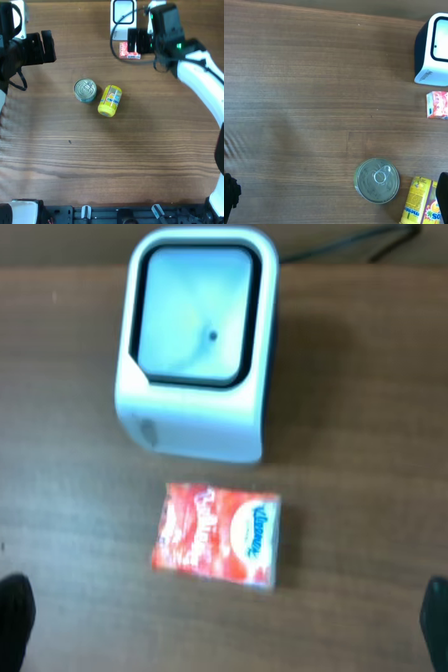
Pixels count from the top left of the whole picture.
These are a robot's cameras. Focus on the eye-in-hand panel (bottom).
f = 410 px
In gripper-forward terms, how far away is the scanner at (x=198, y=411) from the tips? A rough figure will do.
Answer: approx. 14 cm
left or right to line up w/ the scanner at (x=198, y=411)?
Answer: left
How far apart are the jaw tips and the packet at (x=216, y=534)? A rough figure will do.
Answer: approx. 14 cm
